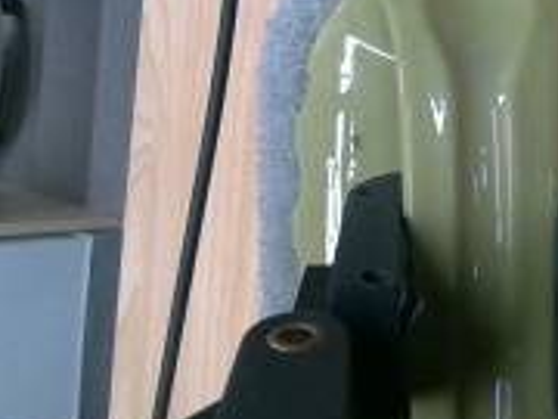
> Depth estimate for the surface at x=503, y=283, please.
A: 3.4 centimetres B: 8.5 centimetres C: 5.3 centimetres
B: 8.5 centimetres
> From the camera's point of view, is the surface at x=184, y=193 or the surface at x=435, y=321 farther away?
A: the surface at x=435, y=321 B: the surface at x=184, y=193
B: the surface at x=184, y=193
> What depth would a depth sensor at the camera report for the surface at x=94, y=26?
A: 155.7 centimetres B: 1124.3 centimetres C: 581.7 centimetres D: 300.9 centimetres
A: 155.7 centimetres
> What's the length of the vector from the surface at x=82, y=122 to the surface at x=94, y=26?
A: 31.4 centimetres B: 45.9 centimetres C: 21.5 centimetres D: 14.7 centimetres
C: 21.5 centimetres
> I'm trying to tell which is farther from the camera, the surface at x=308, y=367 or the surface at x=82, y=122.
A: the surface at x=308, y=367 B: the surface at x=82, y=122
B: the surface at x=82, y=122
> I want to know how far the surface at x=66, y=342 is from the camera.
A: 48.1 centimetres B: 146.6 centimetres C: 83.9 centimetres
B: 146.6 centimetres
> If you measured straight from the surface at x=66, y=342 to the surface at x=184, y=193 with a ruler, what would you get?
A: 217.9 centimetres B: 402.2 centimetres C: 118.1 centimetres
C: 118.1 centimetres
